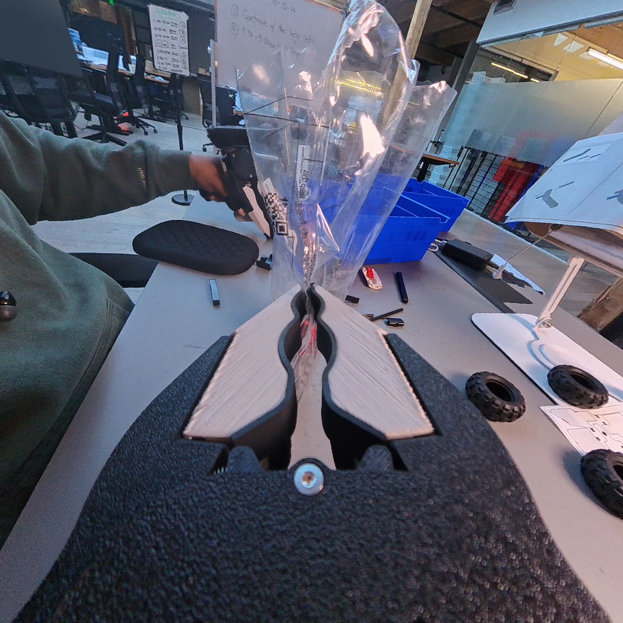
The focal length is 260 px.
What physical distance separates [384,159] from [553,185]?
15.19 inches

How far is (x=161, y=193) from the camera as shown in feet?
1.53

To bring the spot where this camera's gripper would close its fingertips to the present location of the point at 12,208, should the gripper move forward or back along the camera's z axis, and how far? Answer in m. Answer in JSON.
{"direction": "forward", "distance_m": 0.094}

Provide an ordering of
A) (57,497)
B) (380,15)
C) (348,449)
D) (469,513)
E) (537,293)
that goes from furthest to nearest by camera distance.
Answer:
(537,293), (57,497), (380,15), (348,449), (469,513)

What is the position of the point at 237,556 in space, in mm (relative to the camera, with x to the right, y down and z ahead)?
(-12, 39, 42)

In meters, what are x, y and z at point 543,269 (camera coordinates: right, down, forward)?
(2.623, -0.475, 2.953)

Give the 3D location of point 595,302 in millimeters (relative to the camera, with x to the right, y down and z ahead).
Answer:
(2181, -71, 2004)

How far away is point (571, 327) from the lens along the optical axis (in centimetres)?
47.5

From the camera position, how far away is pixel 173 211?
2.23 m

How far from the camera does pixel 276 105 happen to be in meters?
0.12

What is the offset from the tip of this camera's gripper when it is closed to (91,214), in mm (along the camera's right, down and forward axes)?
(-370, -148, 286)

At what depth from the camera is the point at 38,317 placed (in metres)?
0.20

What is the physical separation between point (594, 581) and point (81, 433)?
0.38 meters

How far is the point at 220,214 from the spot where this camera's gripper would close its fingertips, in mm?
514

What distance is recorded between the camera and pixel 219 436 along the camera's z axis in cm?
6.3

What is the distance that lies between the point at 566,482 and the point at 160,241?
553 mm

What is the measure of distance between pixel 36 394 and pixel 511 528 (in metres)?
0.26

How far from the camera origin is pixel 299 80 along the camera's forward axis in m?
0.12

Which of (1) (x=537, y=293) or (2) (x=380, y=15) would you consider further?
(1) (x=537, y=293)

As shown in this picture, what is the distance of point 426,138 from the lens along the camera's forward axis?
132 millimetres

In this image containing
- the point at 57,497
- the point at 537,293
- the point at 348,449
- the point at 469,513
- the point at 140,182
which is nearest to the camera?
the point at 469,513

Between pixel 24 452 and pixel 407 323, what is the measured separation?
0.40m

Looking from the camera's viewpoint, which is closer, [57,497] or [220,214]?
[57,497]

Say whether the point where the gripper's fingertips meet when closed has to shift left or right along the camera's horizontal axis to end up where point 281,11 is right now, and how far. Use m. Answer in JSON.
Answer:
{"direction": "left", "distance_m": 0.206}

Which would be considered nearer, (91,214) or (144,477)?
(144,477)

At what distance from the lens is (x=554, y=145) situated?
11.556 ft

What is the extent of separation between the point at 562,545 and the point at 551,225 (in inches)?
13.55
